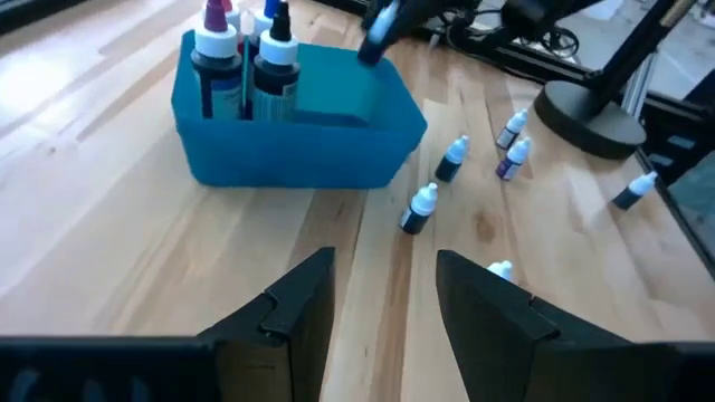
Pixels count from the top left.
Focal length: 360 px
Which is safer from a crop that removes the top part of the photo, the white-capped bottle at (515,126) or the dark food coloring bottle at (420,208)?

The dark food coloring bottle.

Pulled directly away from the camera, would the dark food coloring bottle at (420,208) lead the way ahead of the white-capped bottle at (515,126)?

No.

